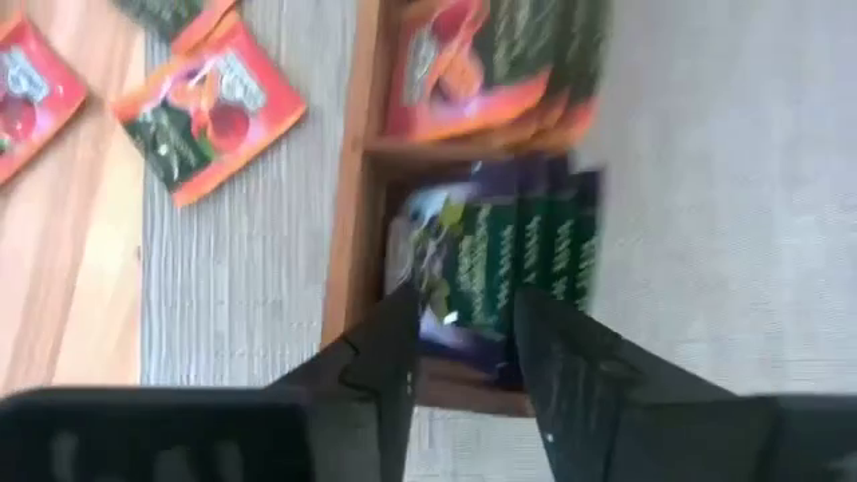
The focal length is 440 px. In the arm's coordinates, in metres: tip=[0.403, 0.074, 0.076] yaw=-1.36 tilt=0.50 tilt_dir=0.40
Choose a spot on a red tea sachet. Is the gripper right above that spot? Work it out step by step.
Red tea sachet: at (216, 106)
Spot straight below the gripper: (470, 308)
Error right in the picture ≈ -0.115 m
Error up in the picture ≈ 0.091 m
Picture right, in the arm's axes = (cos(yaw), sin(yaw)) = (cos(-1.36), sin(-1.36)) = (0.209, -0.978)
Picture up, in the arm's axes = (-sin(yaw), cos(yaw)) = (0.978, 0.209)
Move = error right × picture right + error up × picture up = -0.115 × (0.209, -0.978) + 0.091 × (0.978, 0.209) = (0.065, 0.131) m
New position = tip + move = (0.403, 0.074) + (0.065, 0.131) = (0.468, 0.205) m
Length of the move = √(0.065² + 0.131²) = 0.146 m
Lined up (within 0.02 m)? 0.146 ≥ 0.02, so no
